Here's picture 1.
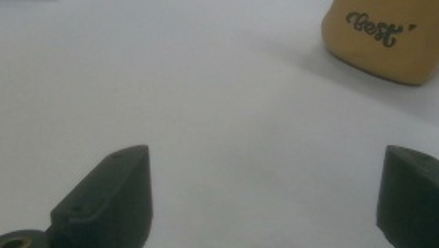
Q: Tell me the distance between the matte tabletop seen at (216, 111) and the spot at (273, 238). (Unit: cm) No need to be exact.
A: 8 cm
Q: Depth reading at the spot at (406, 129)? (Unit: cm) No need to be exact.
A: 19 cm
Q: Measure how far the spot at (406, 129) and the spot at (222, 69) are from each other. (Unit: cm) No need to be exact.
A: 12 cm
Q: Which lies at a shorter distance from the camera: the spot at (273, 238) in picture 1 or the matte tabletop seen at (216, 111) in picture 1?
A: The spot at (273, 238) in picture 1
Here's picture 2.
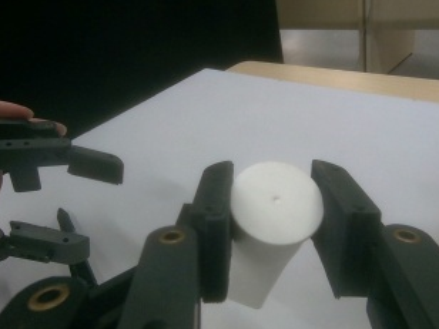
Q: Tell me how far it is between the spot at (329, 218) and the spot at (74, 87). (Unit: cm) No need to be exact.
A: 122 cm
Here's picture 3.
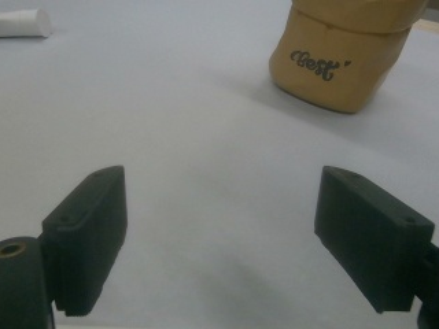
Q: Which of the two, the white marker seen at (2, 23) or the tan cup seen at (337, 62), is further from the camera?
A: The white marker
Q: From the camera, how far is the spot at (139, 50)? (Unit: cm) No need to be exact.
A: 28 cm
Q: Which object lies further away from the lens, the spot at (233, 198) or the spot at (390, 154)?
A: The spot at (390, 154)
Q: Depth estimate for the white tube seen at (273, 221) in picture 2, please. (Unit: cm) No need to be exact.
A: 8 cm
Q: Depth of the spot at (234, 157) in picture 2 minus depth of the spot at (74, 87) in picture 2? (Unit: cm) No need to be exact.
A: -79 cm
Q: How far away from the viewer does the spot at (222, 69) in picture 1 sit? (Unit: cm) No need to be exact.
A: 23 cm
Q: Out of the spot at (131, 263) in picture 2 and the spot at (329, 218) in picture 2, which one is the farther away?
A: The spot at (131, 263) in picture 2
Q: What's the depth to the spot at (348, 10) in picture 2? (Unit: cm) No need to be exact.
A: 151 cm
